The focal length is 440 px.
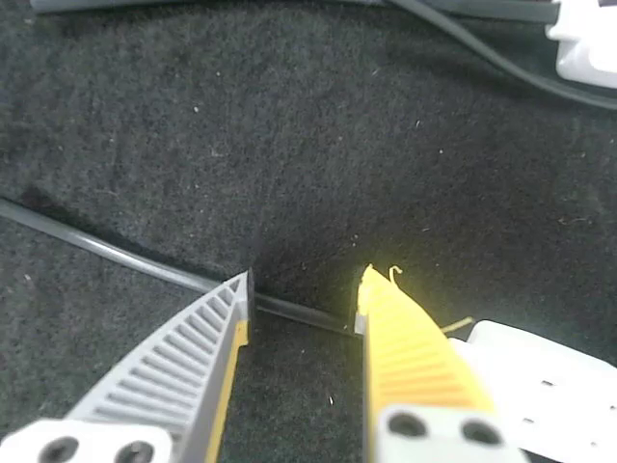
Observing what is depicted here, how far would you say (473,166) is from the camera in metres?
0.127

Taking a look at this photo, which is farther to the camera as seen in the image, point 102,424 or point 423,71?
point 423,71

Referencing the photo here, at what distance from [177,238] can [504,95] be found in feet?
0.330

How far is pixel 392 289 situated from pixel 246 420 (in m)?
0.062

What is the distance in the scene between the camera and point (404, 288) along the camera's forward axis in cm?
13.1

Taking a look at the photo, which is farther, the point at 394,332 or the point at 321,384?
the point at 321,384

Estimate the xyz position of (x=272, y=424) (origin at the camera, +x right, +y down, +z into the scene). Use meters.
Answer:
(-0.008, 0.061, 0.135)

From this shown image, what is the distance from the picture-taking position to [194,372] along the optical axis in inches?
3.44

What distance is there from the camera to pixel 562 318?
0.137 metres

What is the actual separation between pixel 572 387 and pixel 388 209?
68mm

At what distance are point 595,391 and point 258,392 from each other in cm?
9.2

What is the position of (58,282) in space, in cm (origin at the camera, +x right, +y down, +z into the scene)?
(-6.6, 1.6, 12.3)

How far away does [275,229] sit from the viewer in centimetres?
12.5

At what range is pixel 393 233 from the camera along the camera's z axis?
12.8cm

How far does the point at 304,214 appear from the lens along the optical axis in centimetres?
12.5

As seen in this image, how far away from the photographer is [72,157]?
0.386 ft

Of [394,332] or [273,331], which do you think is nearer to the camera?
[394,332]
